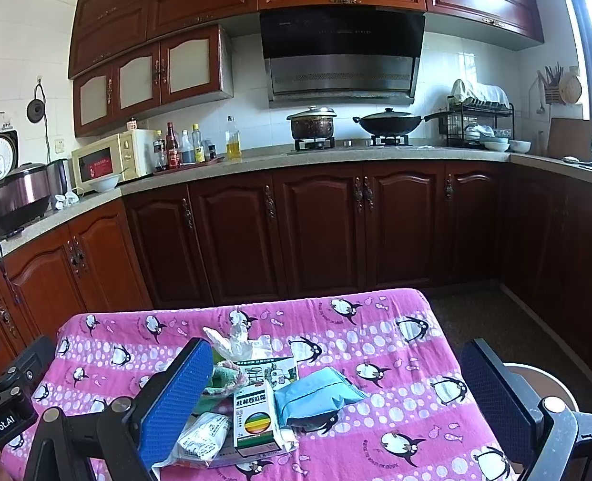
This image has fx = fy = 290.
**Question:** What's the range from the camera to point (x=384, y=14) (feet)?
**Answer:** 4 feet

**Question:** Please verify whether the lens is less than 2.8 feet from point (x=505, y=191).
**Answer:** No

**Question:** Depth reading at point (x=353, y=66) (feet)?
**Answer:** 5 feet

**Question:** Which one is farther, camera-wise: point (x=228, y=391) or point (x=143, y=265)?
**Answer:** Point (x=143, y=265)

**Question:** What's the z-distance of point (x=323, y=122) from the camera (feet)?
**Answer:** 5 feet

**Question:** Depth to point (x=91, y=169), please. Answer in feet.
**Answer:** 5 feet

